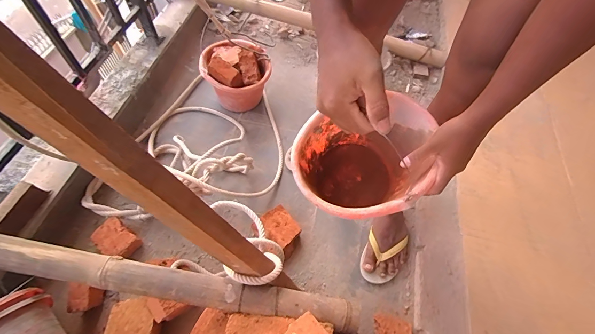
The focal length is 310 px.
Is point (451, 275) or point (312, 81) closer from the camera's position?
point (451, 275)

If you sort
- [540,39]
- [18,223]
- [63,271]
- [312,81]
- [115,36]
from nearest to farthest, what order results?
[540,39]
[63,271]
[18,223]
[115,36]
[312,81]

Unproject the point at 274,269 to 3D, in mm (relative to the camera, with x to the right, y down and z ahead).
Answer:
(-45, 202, 602)

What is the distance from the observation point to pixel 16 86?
24.5 centimetres

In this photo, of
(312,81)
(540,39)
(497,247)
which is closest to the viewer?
(540,39)

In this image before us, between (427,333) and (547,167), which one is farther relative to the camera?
(547,167)

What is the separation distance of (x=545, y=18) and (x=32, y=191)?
1.007m

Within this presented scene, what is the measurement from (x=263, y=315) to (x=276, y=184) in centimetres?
41.3

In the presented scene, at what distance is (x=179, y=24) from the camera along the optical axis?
3.797ft

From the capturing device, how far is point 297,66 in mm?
1244

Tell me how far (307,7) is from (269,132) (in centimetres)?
76.3

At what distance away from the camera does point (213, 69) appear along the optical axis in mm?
905

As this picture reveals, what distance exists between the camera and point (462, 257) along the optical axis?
0.782m

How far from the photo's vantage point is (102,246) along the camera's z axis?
75.8 cm

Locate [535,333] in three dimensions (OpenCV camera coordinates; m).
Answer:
(0.559, 0.391, 0.717)

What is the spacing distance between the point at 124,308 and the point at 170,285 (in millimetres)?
194

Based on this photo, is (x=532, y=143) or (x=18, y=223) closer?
(x=18, y=223)

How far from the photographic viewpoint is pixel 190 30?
3.911ft

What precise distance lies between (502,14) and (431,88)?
78.7 centimetres

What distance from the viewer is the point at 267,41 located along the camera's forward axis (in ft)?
4.189

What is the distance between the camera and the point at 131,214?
31.58 inches

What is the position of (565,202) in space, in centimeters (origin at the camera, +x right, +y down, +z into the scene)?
(79.6, 10.5, 90.5)

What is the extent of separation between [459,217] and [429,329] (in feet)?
1.025
